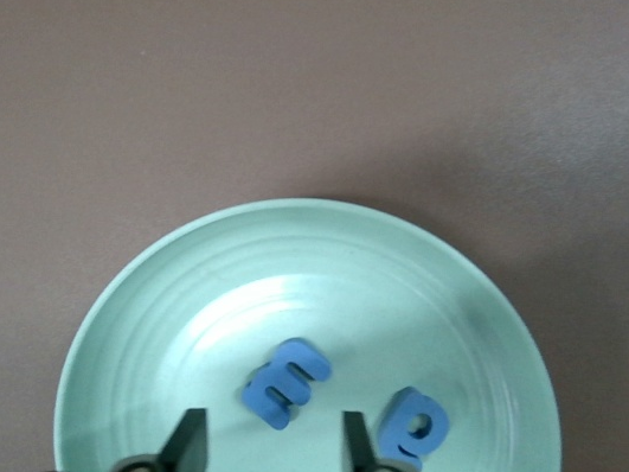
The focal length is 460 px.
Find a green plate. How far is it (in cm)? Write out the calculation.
Pixel: (341, 275)
Edges: (62, 376), (547, 376)
Size in pixels = 547 − 62 = 485 px
Real size ≈ 19.0 cm
Distance from the camera = focal length × real size / size in pixels = 460 × 19.0 / 485 = 18.0 cm
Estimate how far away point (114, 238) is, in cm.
20.7
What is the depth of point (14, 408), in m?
0.217
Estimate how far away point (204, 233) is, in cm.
18.1
